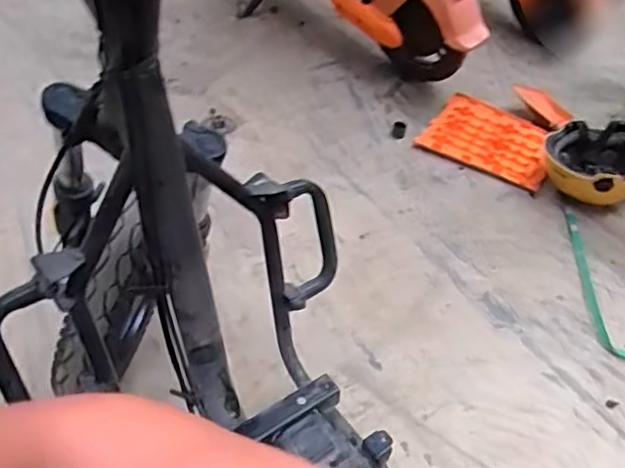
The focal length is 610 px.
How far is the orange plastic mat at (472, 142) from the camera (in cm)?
162.1
